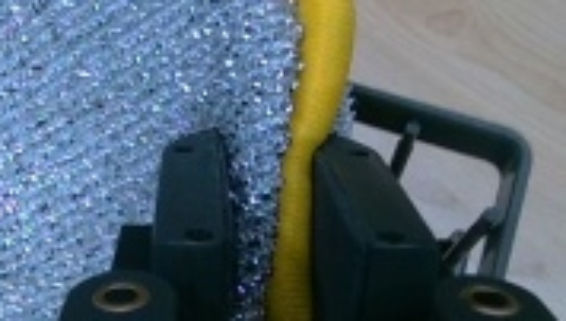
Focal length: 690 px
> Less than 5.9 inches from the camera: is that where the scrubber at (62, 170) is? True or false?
true
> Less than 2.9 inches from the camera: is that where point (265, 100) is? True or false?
false
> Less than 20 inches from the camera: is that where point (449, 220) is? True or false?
true
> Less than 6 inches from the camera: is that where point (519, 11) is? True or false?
false
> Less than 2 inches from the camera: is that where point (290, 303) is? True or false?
false
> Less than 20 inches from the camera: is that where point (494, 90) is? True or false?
true
